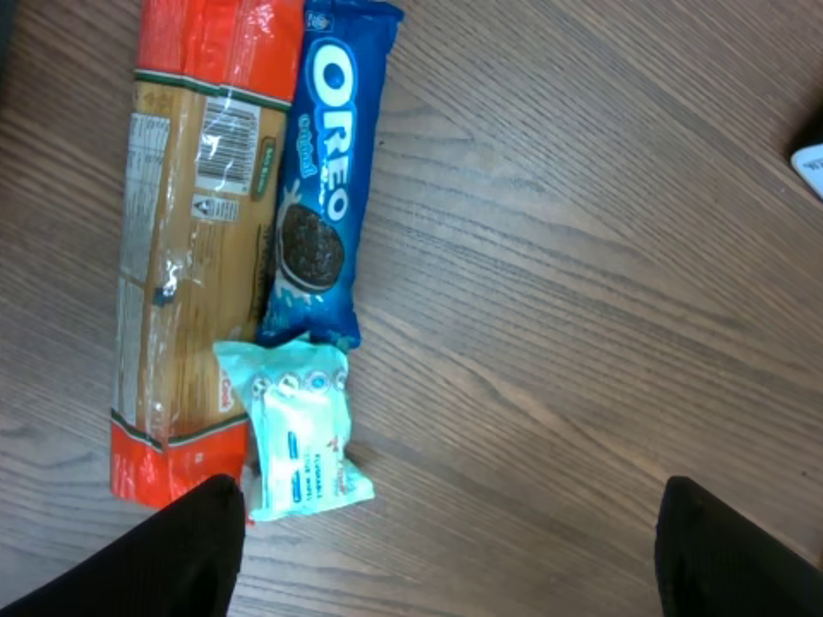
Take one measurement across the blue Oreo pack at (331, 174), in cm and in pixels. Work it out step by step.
Real span ≈ 4.7 cm
Edges: (281, 168), (369, 180)
Apparent span = sqrt((369 - 281)^2 + (180 - 168)^2) = 89 px
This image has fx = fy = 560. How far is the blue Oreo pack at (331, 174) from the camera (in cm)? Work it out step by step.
Depth = focal length * real span / apparent span = 560 * 4.7 / 89 = 29.6 cm
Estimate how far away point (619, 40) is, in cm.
33.8
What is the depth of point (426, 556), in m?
0.399
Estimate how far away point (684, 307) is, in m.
0.388
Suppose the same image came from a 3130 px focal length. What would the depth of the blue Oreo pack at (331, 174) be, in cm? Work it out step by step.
Depth = focal length * real span / apparent span = 3130 * 4.7 / 89 = 165.3 cm
